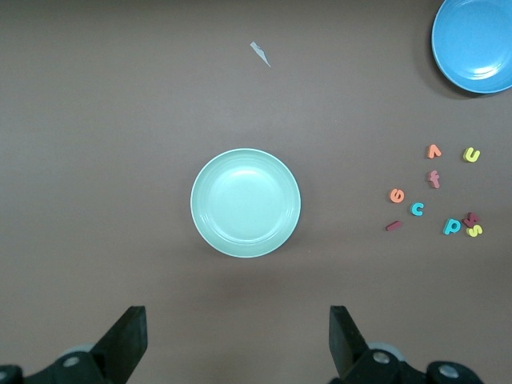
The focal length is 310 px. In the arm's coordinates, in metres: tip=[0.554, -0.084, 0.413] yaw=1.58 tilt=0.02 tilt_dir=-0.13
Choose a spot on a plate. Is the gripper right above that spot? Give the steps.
Plate: pixel (244, 196)
Spot straight below the gripper: (253, 204)
Gap right in the image ≈ -0.017 m
Gap up in the image ≈ 0.016 m
Image right, in the arm's axes = (cos(yaw), sin(yaw)) = (cos(1.58), sin(1.58)) = (-0.009, 1.000)
Image up, in the arm's axes = (-sin(yaw), cos(yaw)) = (-1.000, -0.009)
Move = gap right · image right + gap up · image up = -0.017 · (-0.009, 1.000) + 0.016 · (-1.000, -0.009) = (-0.016, -0.017) m
New position = tip + move = (0.554, -0.084) + (-0.016, -0.017) = (0.538, -0.101) m
Distance to move = √((-0.016)² + (-0.017)²) = 0.023 m
Lined up (within 0.02 m)? 0.023 ≥ 0.02, so no
